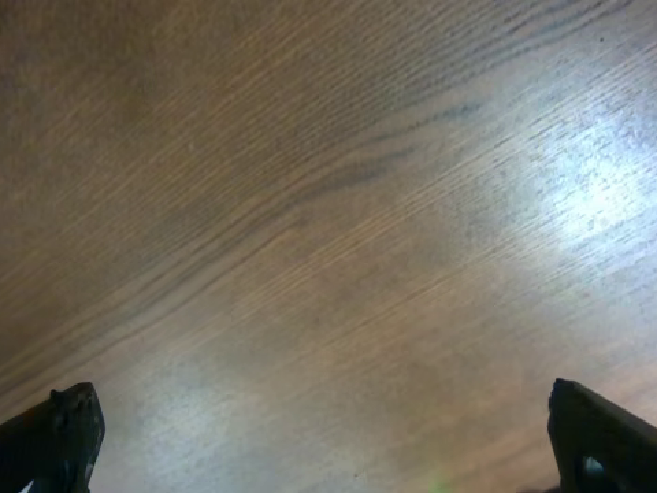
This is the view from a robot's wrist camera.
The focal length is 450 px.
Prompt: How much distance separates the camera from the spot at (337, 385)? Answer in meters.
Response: That's 0.282 m.

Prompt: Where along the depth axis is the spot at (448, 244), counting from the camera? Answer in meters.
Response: About 0.236 m from the camera.

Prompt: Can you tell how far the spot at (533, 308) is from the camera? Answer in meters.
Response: The camera is 0.261 m from the spot at (533, 308).

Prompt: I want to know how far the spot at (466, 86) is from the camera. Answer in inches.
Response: Maybe 7.8 in.

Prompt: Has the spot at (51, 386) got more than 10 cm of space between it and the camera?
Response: Yep

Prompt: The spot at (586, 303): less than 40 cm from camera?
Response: Yep

